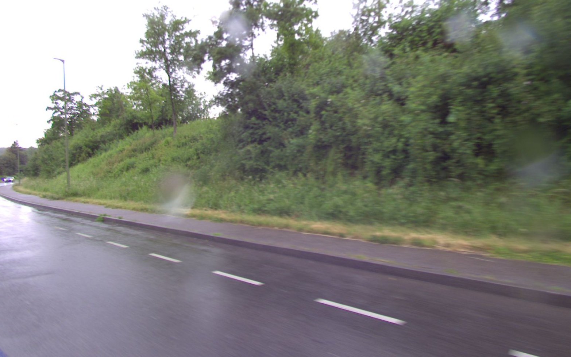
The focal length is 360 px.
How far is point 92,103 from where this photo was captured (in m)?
44.0

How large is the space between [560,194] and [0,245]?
1180 cm

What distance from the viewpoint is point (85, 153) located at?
34425 millimetres

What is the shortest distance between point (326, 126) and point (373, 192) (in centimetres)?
351

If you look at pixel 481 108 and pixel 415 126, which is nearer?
pixel 481 108

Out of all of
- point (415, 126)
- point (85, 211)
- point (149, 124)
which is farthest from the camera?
point (149, 124)

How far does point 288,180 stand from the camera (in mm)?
12242

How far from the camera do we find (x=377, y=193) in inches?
392

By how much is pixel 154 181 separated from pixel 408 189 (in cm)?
1247

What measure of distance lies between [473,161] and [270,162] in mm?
7027

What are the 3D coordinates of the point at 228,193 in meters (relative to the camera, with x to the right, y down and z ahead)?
(-2.02, 0.52, 12.84)

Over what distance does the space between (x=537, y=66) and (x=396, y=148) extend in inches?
136

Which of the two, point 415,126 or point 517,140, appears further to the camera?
point 415,126

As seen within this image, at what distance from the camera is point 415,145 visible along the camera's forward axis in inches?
362

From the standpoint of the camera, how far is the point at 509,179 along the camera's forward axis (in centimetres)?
836

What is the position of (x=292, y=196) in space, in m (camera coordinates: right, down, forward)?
(0.19, 0.51, 10.78)

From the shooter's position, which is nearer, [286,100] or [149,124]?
[286,100]

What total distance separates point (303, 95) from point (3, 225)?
1114 cm

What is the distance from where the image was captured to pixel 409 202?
878cm

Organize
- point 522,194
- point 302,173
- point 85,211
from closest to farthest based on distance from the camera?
1. point 522,194
2. point 302,173
3. point 85,211

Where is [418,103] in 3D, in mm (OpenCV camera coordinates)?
(3698, -2018, 10179)

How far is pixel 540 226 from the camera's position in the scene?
665cm

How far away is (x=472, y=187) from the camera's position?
855 cm
